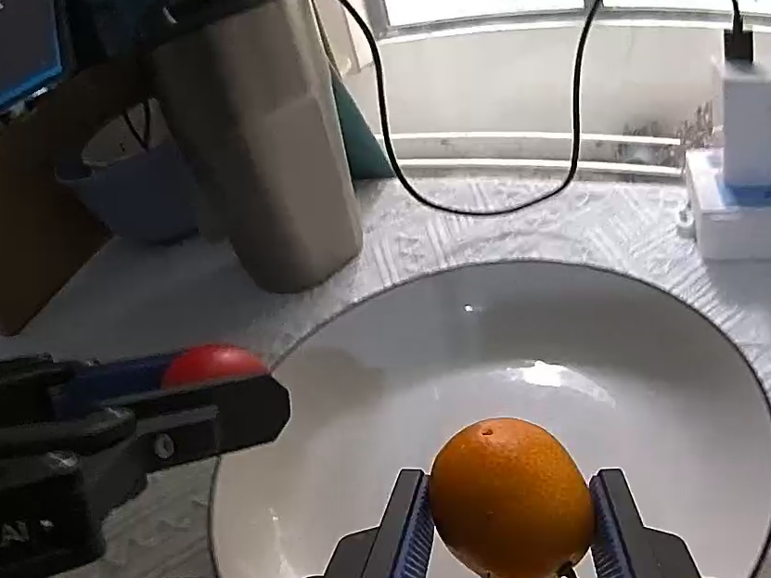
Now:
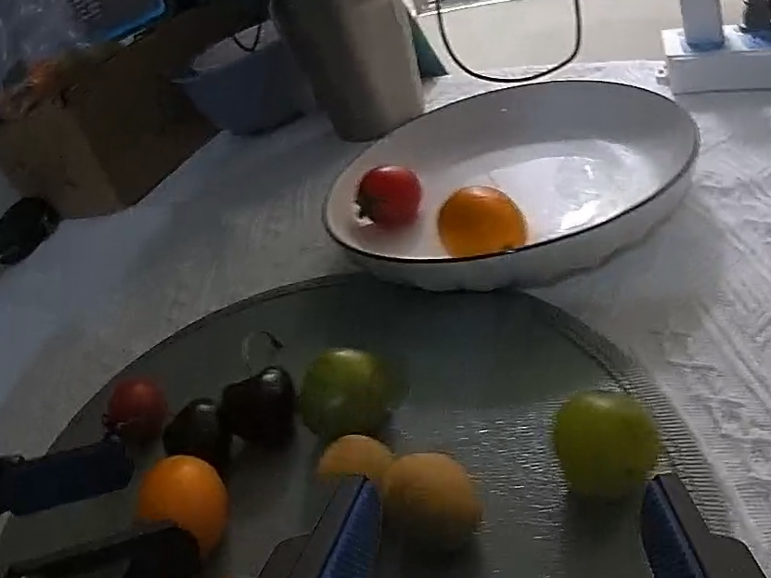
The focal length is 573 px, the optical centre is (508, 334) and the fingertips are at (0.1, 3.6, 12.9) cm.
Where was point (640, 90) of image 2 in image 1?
[678, 299]
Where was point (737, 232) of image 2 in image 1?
out of view
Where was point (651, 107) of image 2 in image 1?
[697, 342]
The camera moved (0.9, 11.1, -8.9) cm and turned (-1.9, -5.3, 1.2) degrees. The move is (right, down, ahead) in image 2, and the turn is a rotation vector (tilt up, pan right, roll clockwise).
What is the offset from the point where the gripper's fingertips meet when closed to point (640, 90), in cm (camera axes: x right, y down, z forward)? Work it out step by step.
Match in image 1: (678, 299)
Lens distortion: too large to triangulate
Depth ≈ 27.9 cm
Right of the camera ≈ 7.0 cm
Down from the camera ≈ -13.0 cm
Offset = (right, down, depth) - fingertips = (7.0, -13.0, 27.9) - (0.1, 3.6, 12.9) = (6.9, -16.6, 15.0) cm
Between the fingers? no
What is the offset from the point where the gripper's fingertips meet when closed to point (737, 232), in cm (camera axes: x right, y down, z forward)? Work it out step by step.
Match in image 1: out of view, so can't triangulate
Depth ≈ 22.2 cm
Right of the camera ≈ 9.5 cm
Down from the camera ≈ -4.2 cm
Offset = (right, down, depth) - fingertips = (9.5, -4.2, 22.2) - (0.1, 3.6, 12.9) = (9.4, -7.8, 9.3) cm
Between the fingers? no
